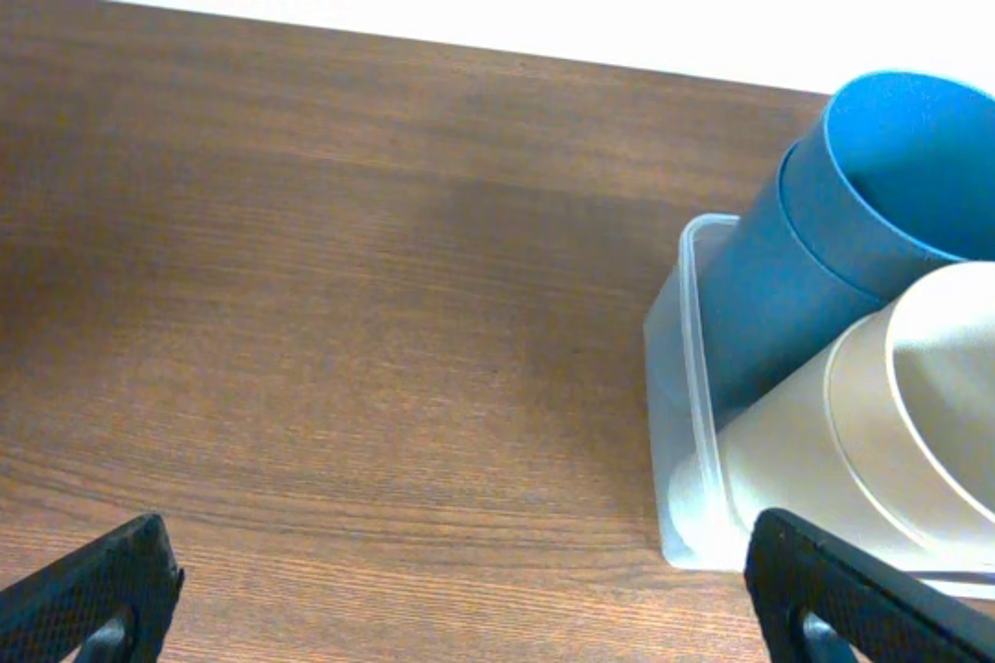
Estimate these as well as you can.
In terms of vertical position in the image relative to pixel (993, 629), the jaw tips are further up.
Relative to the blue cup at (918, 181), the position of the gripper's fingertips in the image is lower.
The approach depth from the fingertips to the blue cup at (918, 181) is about 8in.
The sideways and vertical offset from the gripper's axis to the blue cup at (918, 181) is 8in right and 1in up.
